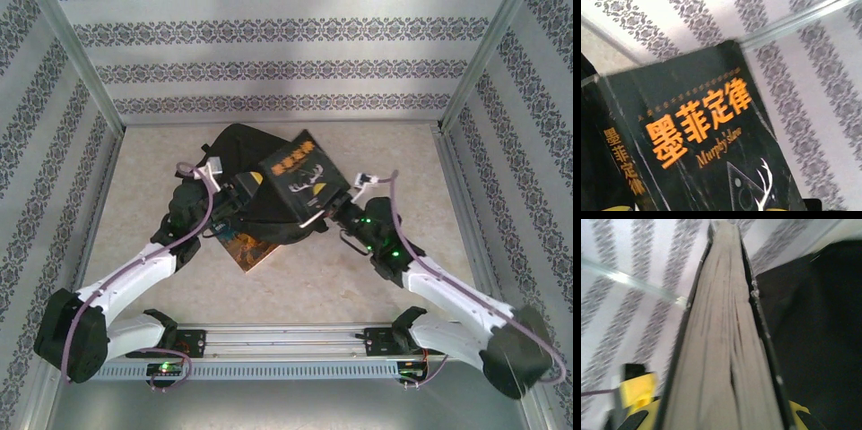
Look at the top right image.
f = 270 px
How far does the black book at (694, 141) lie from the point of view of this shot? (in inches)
The black book at (694, 141) has a depth from the camera of 6.8 inches.
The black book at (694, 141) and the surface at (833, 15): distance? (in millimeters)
From the black book at (694, 141) to the surface at (833, 15) it is 764 millimeters.
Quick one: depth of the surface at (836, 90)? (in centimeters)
In this image, the depth of the surface at (836, 90) is roughly 74.8 centimeters.
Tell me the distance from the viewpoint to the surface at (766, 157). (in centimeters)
Looking through the camera, the surface at (766, 157) is about 23.0 centimeters away.
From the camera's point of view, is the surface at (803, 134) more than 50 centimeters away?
Yep.
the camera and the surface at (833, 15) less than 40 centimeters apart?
Nope.
